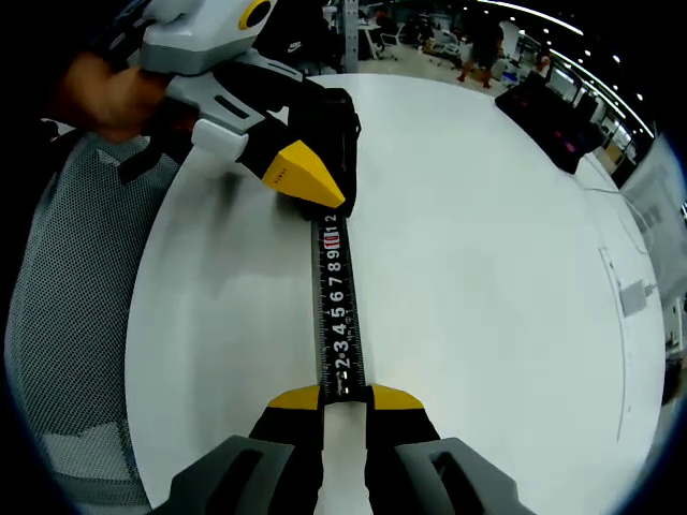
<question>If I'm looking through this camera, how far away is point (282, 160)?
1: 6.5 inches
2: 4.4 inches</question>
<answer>2</answer>
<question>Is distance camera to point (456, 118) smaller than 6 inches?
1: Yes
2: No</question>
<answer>2</answer>
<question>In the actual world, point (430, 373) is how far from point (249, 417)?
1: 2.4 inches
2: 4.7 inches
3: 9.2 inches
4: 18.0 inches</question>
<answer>2</answer>
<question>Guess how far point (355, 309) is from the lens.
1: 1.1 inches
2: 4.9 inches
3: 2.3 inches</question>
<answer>2</answer>
